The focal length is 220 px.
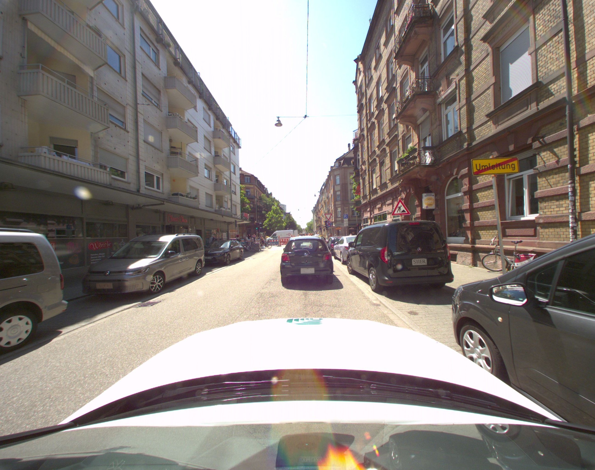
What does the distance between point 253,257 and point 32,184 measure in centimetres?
1234

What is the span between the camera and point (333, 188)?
4939cm

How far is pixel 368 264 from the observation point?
20.9 ft

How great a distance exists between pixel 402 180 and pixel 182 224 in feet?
53.2

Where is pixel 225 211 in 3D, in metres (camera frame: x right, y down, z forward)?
(-8.25, -2.38, 24.22)

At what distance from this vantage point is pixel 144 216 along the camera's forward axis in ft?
44.8

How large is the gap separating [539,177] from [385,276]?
17.4 ft

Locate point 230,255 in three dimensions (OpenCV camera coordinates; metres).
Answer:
(-4.39, 1.36, 13.66)

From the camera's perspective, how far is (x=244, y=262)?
14.5 metres

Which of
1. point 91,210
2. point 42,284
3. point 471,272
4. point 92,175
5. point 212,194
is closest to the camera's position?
point 471,272

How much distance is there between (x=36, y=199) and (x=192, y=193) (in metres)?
10.9

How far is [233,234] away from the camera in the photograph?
30.3 metres

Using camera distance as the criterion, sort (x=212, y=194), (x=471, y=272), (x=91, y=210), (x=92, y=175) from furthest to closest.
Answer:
(x=212, y=194), (x=91, y=210), (x=92, y=175), (x=471, y=272)

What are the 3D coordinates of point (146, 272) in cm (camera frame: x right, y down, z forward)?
(-461, 113, 661)

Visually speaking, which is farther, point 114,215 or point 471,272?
point 114,215

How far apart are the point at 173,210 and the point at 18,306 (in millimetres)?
13225

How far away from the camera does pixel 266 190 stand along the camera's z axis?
79842 millimetres

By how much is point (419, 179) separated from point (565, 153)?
5.75 m

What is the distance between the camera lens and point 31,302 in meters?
3.58

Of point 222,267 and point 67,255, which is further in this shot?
point 222,267

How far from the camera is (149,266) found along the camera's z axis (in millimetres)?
6699

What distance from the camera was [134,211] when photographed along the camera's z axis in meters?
12.7
